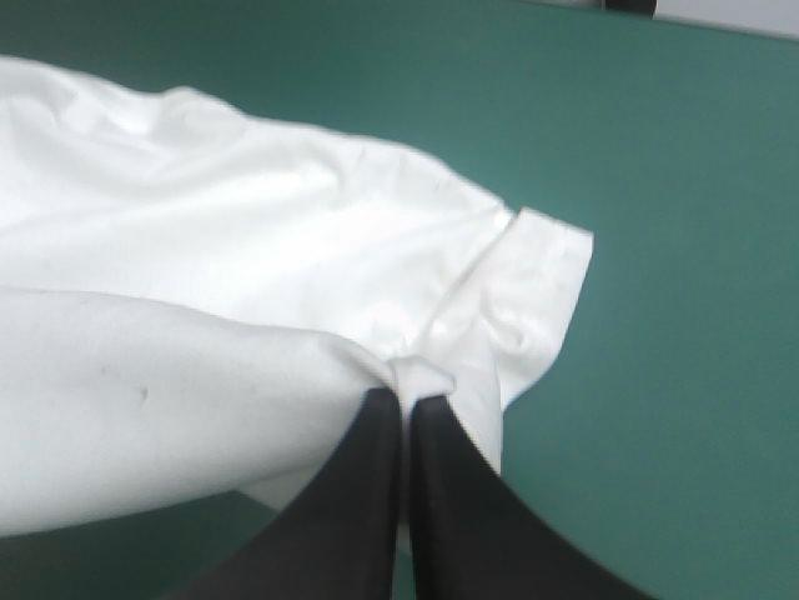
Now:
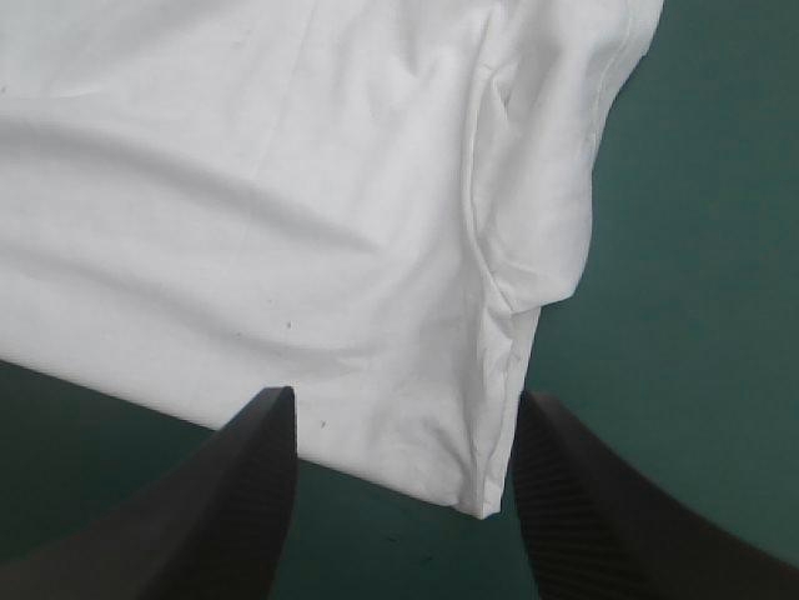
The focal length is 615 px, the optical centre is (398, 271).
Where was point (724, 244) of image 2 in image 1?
out of view
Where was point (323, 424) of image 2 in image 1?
out of view
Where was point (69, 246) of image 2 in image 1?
out of view
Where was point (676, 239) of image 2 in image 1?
out of view
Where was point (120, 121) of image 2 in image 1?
out of view
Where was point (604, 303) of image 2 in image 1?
out of view
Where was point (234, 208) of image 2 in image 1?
out of view
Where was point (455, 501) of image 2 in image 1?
out of view
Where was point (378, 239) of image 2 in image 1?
out of view
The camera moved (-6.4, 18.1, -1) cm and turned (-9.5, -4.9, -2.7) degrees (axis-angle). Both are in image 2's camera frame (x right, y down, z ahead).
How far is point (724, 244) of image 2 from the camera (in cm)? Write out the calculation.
In image 1: out of view, so can't triangulate
Estimated depth: about 28.9 cm
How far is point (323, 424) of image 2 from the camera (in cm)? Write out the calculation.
In image 1: out of view, so can't triangulate
Estimated depth: about 29.9 cm
